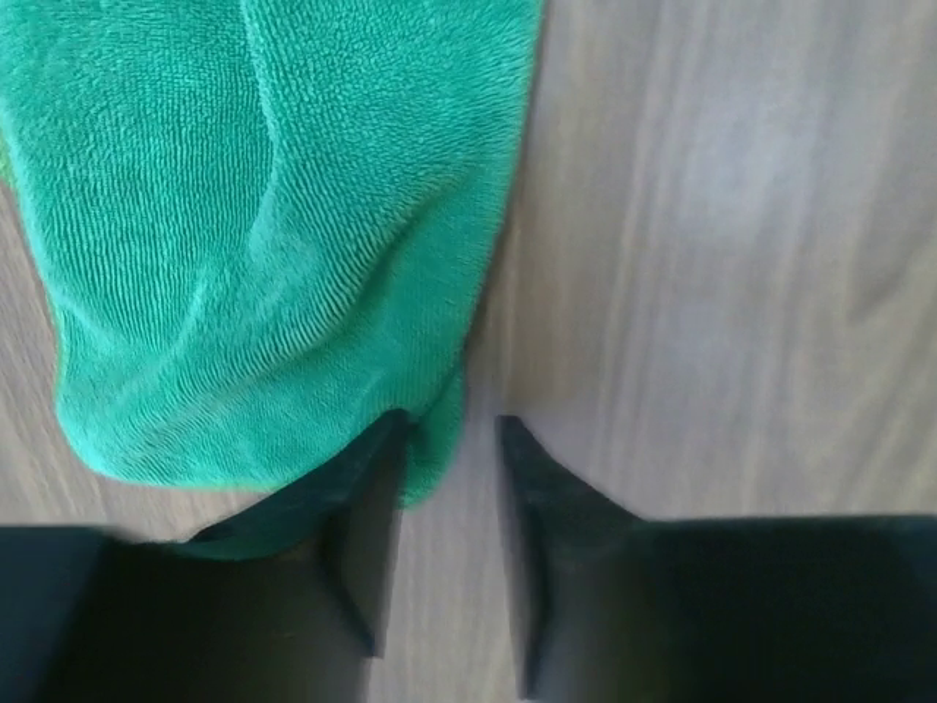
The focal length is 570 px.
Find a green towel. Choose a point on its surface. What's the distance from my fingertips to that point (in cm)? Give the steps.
Where the fingertips would meet: pixel (450, 422), depth ≈ 14.9 cm
Green towel: pixel (261, 183), depth ≈ 12.5 cm
Forward = object depth − fingertip depth = 12.5 − 14.9 = -2.4 cm
Right of the fingertips ≈ -4.1 cm
Down from the fingertips ≈ -5.5 cm
Total distance = √(forward² + right² + down²) = √((-2.4)² + (-4.1)² + (-5.5)²) = 7.3 cm
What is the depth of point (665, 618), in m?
0.033
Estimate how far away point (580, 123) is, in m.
0.123
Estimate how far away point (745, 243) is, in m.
0.129
